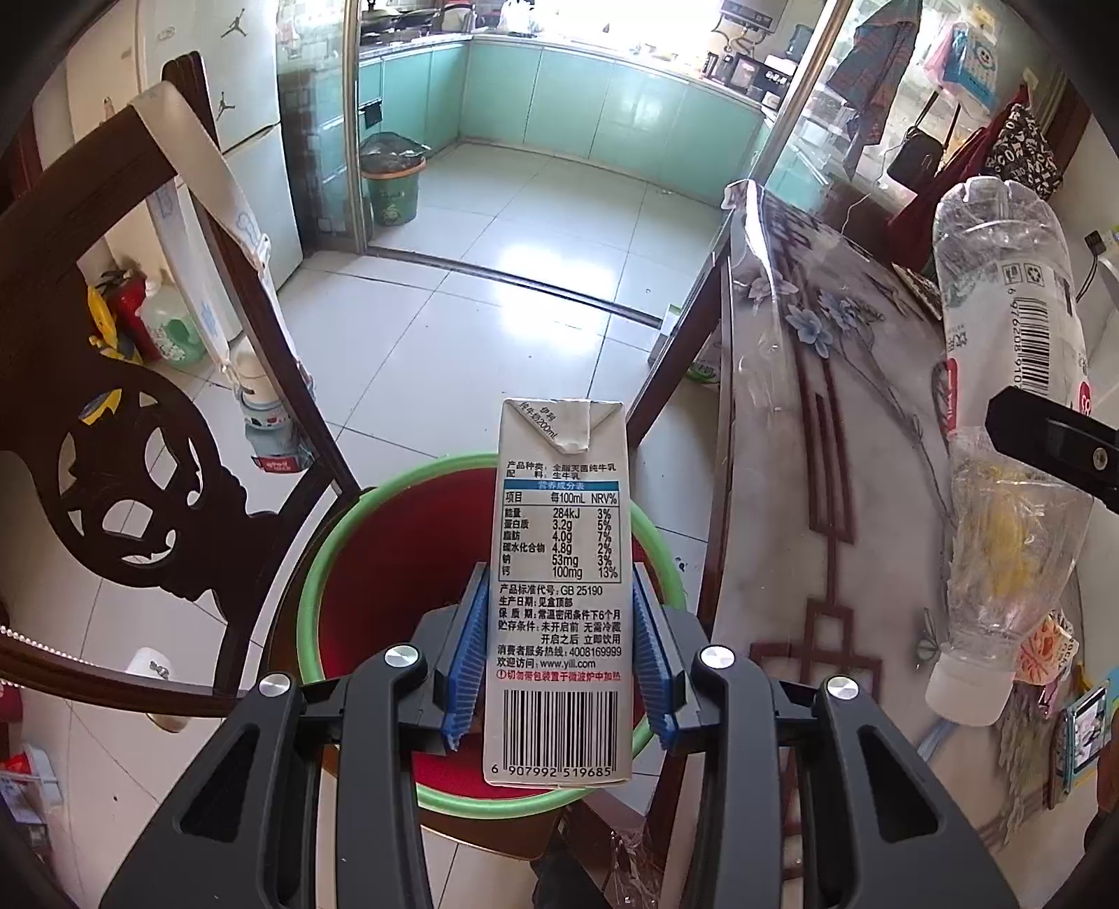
A gripper closing on the box at (561, 563) needs an opening of about 0.036 m.
The camera sees the bin at (402, 554) at a depth of 0.324 m.
From the viewpoint of this photo, the box at (561, 563) is 0.110 m away.
Between the bin at (402, 554) and the box at (561, 563), the distance is 0.252 m.
